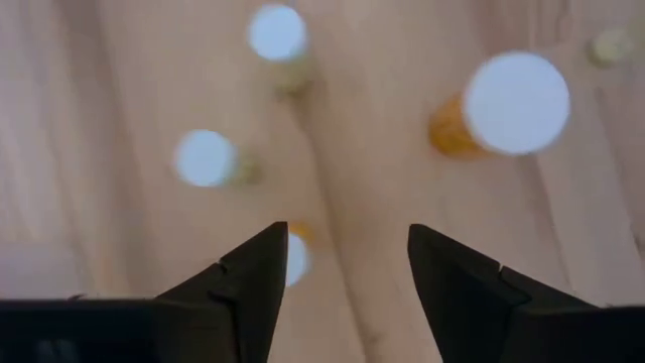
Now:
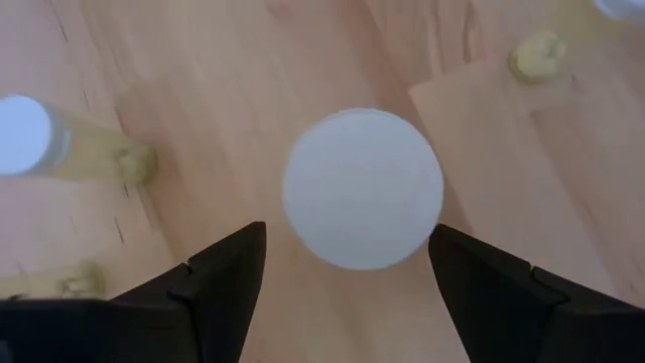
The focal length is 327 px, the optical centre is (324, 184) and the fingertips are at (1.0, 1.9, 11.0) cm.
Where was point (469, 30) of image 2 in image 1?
[561, 17]
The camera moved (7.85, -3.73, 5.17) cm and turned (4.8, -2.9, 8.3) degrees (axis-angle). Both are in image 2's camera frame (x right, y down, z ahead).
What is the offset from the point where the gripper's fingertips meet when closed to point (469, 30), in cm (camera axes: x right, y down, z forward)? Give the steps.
In image 1: (561, 17)
Lens distortion: small
With the camera's turn undone = (561, 17) rotated by (-4.8, 2.9, -8.3) degrees = (551, 12)
Shift in x = 551 - 469 = 82 px
Pixels from centre = 551 - 324 = 227 px
Depth = (focal length * move right - pixels from centre * move ahead) / shift = (327 * 7.85 - 227 * 5.17) / 82 = (2566.95 - 1173.59) / 82 = 1393.36 / 82 = 17.0 cm
Right of the camera = (x - centre x) * depth / focal length = (469 - 324) * 17.0 / 327 = 7.5 cm
Down from the camera = (y - centre y) * depth / focal length = (30 - 184) * 17.0 / 327 = -8.0 cm
From the fingertips = (right, down, depth) - fingertips = (7.5, -8.0, 17.0) - (1.0, 1.9, 11.0) = (6.5, -9.9, 6.0) cm
Would the fingertips close on that exact spot? no
